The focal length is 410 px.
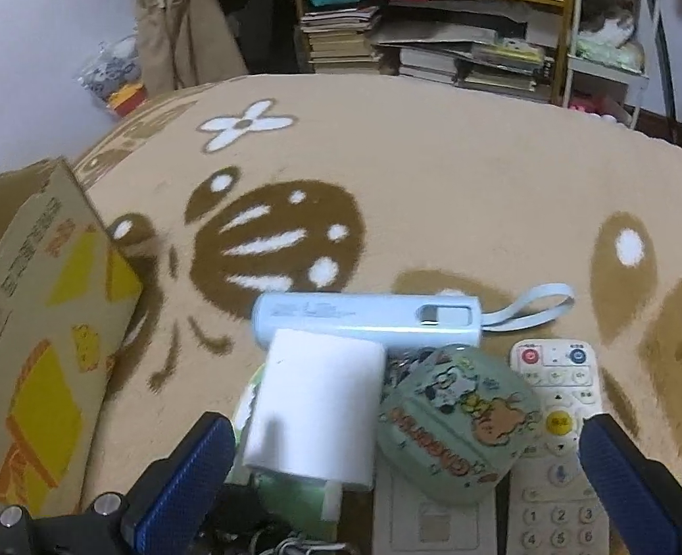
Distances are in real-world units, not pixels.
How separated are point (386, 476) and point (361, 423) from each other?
0.99 inches

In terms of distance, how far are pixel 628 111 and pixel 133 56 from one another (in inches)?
55.92

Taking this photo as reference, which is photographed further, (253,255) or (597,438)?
(253,255)

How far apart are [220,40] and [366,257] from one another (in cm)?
102.0

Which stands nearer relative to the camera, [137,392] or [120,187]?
[137,392]

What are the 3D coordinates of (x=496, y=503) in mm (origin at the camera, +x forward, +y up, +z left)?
(133, -89, -59)

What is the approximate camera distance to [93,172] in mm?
415

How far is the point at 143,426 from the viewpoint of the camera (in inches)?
7.59

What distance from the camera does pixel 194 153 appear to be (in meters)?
0.349

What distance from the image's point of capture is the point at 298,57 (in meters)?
1.034

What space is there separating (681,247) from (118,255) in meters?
0.360

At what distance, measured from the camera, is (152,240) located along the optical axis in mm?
278

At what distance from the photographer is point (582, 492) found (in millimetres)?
122

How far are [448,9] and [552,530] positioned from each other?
104.9cm

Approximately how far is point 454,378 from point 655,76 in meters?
1.261

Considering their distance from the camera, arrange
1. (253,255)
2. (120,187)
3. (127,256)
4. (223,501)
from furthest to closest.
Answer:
(120,187)
(127,256)
(253,255)
(223,501)

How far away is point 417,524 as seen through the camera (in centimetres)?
13.3

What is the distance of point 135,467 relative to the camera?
17.8cm

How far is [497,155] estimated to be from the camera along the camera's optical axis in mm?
278

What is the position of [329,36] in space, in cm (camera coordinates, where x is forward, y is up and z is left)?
(93.2, 62.9, 5.4)

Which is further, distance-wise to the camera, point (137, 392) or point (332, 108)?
point (332, 108)

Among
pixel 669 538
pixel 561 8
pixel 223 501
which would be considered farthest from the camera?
pixel 561 8

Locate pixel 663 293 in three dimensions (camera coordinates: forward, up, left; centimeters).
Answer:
(17.7, -0.7, -18.1)
